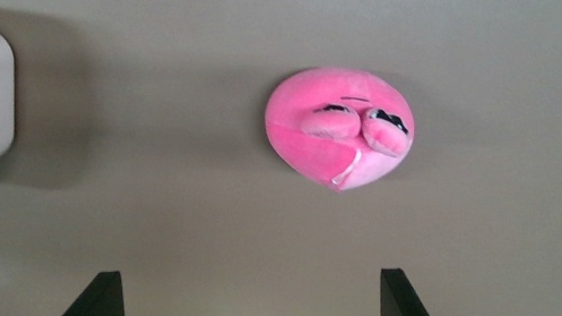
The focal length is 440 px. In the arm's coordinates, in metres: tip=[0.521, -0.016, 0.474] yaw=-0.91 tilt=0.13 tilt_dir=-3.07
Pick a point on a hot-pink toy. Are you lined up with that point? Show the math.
Hot-pink toy: at (339, 122)
Where the gripper would land: (292, 98)
Offset right in the picture ≈ 0.053 m
Offset up in the picture ≈ -0.011 m
Picture right, in the arm's axes = (cos(yaw), sin(yaw)) = (cos(-0.91), sin(-0.91)) = (0.614, -0.790)
Picture up, in the arm's axes = (-sin(yaw), cos(yaw)) = (0.790, 0.614)
Move = offset right × picture right + offset up × picture up = 0.053 × (0.614, -0.790) + (-0.011) × (0.790, 0.614) = (0.024, -0.049) m
Target = tip + move = (0.521, -0.016) + (0.024, -0.049) = (0.545, -0.065) m
Distance to move = √(0.024² + (-0.049)²) = 0.055 m
Lined up (within 0.02 m)? 0.055 ≥ 0.02, so no
